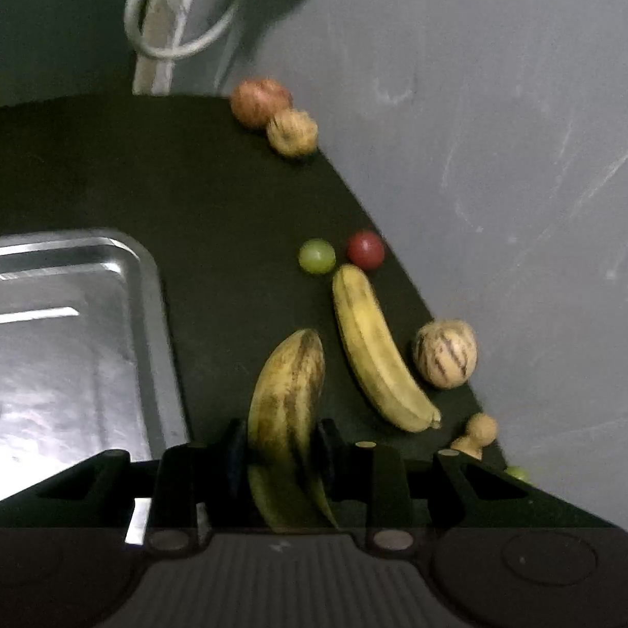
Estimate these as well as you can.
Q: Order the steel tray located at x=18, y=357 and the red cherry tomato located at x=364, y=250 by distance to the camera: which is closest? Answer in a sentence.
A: Between the steel tray located at x=18, y=357 and the red cherry tomato located at x=364, y=250, the one more in the foreground is the steel tray.
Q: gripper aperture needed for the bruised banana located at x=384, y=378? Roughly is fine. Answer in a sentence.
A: In reality, the bruised banana located at x=384, y=378 is 32 millimetres wide.
